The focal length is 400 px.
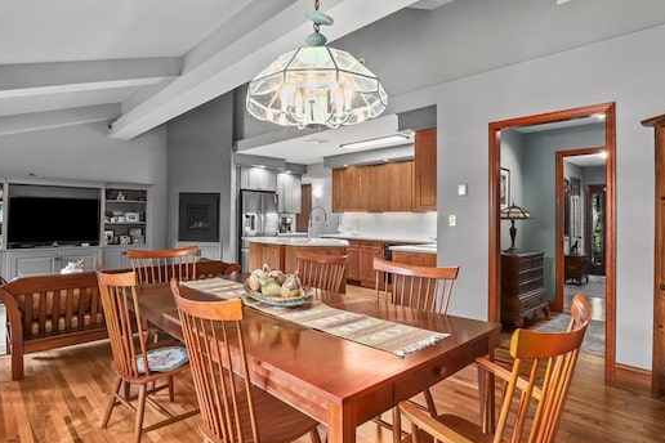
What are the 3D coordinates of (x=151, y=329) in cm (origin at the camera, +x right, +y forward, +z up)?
(-158, 338, -93)

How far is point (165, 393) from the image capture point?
109 inches

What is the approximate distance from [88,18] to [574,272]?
327 inches

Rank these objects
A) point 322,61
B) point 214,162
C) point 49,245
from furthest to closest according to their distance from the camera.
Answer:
1. point 214,162
2. point 49,245
3. point 322,61

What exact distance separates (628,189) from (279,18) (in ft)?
9.86

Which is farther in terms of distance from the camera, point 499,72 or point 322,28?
point 499,72

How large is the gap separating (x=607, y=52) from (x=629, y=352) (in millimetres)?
2298

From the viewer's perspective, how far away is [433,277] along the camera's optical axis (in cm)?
243

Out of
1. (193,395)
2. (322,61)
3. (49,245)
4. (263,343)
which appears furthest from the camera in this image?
(49,245)

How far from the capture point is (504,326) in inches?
181

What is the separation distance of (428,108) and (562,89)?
1349 mm

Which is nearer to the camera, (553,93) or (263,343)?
(263,343)

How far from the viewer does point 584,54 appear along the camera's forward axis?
11.0ft

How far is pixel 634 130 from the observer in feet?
10.4

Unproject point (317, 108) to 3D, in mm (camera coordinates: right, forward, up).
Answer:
(-98, 2487, 710)

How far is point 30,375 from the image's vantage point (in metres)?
2.99

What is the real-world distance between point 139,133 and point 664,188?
6955 mm

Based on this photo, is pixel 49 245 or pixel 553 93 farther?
pixel 49 245

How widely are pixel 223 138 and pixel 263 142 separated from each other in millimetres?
1292

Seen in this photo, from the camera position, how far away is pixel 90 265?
6649 mm

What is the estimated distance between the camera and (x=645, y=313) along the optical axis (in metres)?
3.13

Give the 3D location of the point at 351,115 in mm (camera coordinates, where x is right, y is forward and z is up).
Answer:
(115, 2588, 692)

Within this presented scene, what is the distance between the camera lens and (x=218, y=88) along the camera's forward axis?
437 centimetres
